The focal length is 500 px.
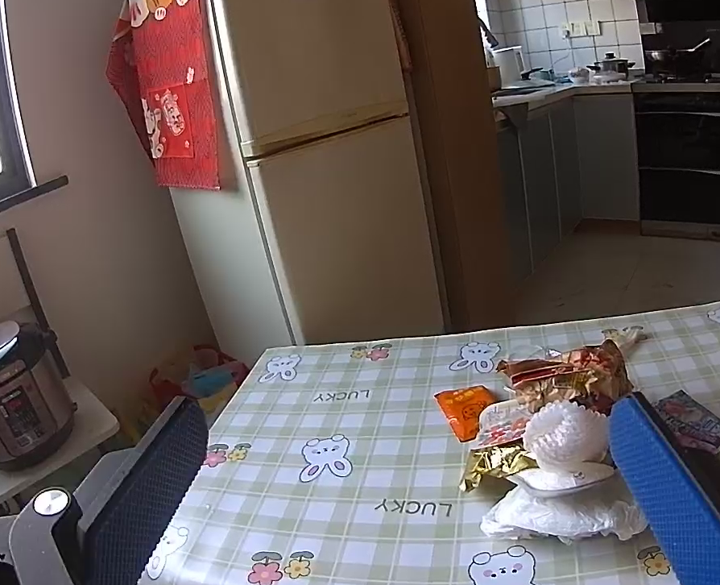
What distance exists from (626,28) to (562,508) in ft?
9.37

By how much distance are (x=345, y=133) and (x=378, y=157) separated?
11.6 cm

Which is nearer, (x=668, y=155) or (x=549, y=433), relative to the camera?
(x=549, y=433)

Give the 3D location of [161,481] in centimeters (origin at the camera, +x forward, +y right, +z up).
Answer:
(9.5, -4.3, -4.1)

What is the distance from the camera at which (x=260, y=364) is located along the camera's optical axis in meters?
0.97

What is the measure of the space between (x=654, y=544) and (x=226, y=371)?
1.14 m

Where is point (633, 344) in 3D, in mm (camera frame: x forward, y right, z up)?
(739, 454, -94)

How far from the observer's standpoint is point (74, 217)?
3.910 feet

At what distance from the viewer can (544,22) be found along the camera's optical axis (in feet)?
8.45

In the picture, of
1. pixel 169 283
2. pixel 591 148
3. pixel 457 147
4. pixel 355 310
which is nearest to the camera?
pixel 355 310

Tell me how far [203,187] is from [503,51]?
7.332ft

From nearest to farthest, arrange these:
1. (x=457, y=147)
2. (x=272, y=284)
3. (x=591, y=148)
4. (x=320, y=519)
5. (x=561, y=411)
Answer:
1. (x=561, y=411)
2. (x=320, y=519)
3. (x=272, y=284)
4. (x=457, y=147)
5. (x=591, y=148)

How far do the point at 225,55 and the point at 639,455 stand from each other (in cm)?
93.4

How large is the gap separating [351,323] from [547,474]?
2.410 feet

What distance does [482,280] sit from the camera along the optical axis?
145.8 cm

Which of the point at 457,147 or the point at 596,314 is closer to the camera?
the point at 457,147

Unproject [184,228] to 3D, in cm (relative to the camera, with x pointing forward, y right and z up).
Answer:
(125.7, -46.8, 16.3)

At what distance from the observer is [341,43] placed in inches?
38.39

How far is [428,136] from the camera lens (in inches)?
48.85

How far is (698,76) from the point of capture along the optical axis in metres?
1.84

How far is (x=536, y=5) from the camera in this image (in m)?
2.55

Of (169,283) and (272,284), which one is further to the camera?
(169,283)

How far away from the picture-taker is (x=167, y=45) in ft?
3.15
